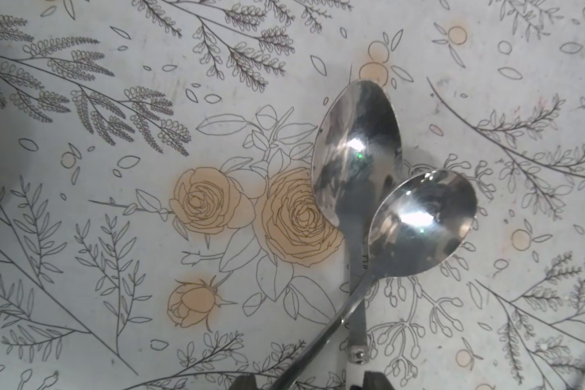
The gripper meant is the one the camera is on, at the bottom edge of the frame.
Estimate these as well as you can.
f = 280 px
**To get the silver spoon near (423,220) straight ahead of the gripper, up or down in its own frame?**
up

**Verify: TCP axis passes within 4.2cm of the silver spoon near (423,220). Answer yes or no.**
no

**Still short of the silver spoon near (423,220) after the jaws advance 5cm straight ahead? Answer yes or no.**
no

